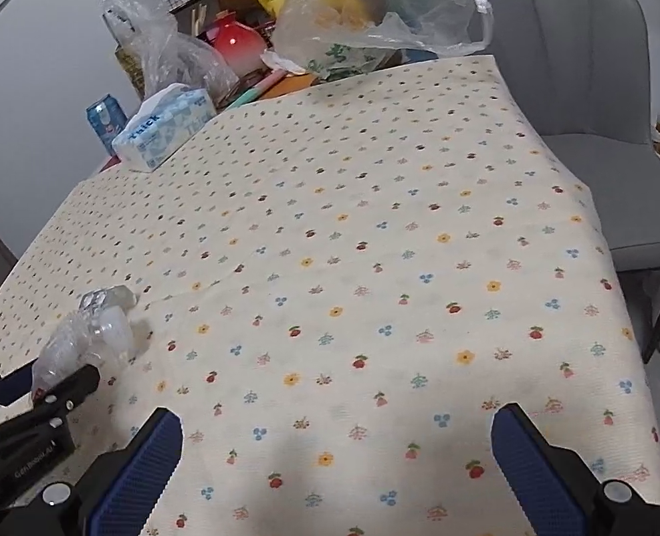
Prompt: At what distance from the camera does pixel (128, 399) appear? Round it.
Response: 23 centimetres

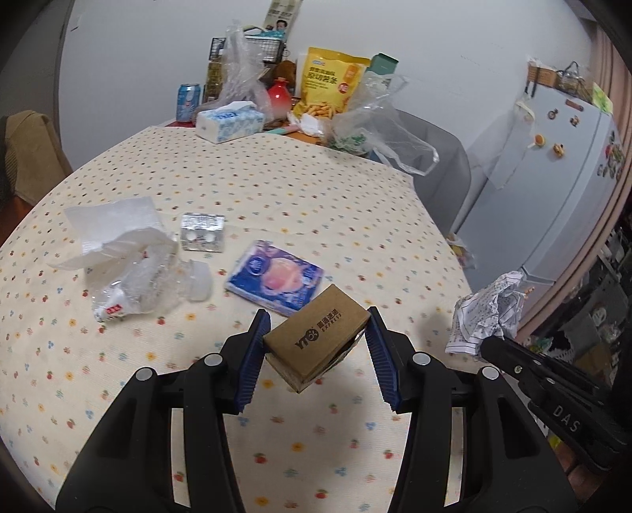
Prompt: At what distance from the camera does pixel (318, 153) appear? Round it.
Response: 49 centimetres

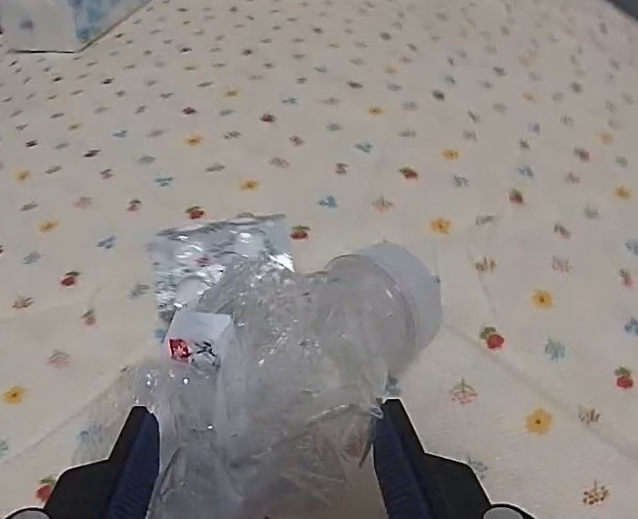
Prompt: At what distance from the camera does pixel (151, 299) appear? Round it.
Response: 19 centimetres

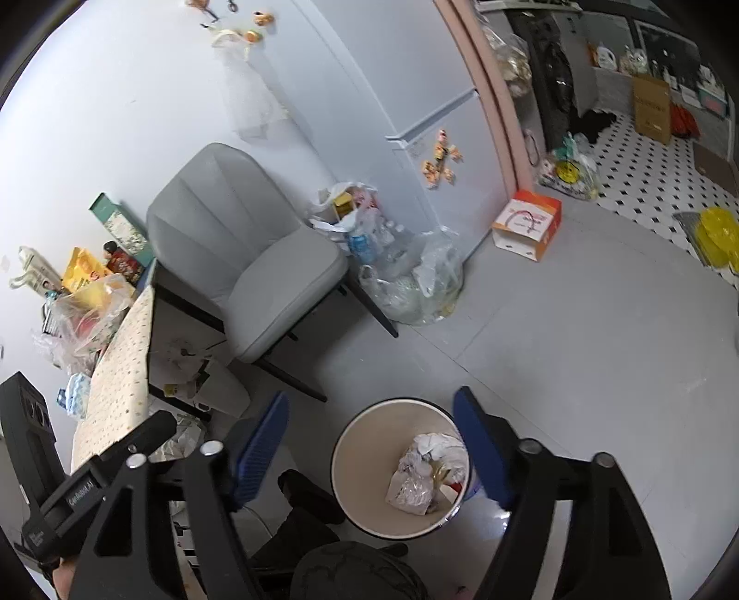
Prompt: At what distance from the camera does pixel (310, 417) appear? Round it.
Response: 103 centimetres

